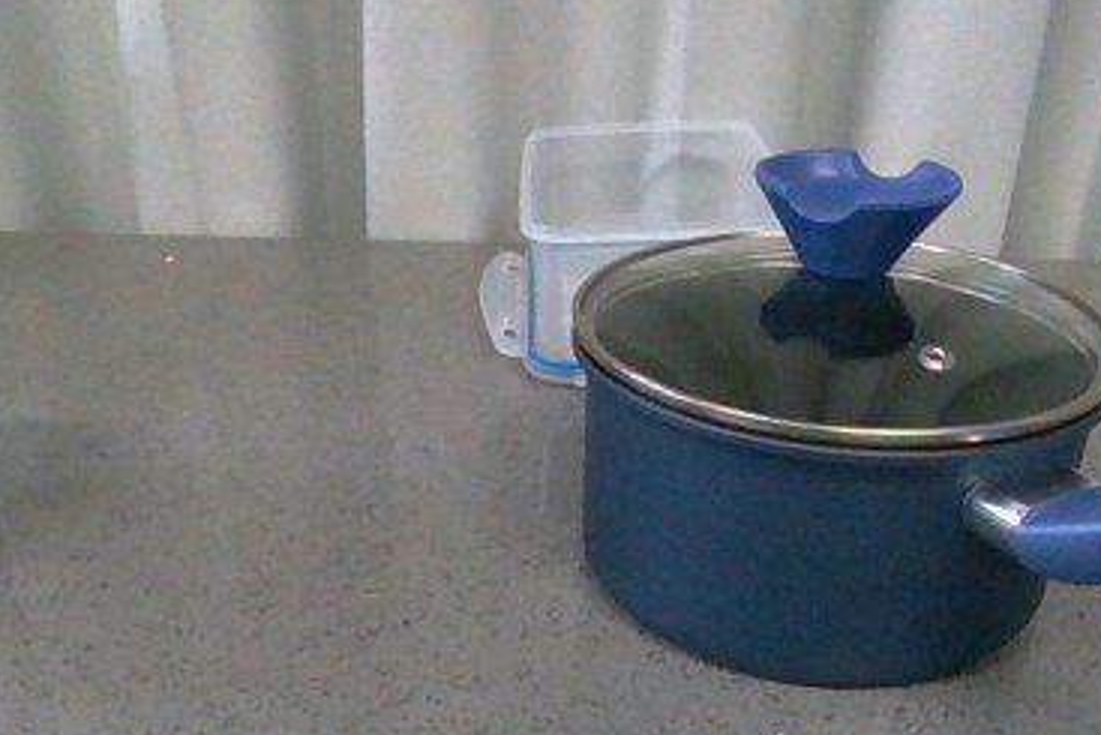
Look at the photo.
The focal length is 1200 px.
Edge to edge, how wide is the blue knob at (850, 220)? 4.7 centimeters.
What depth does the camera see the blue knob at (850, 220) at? 33.9 centimeters.
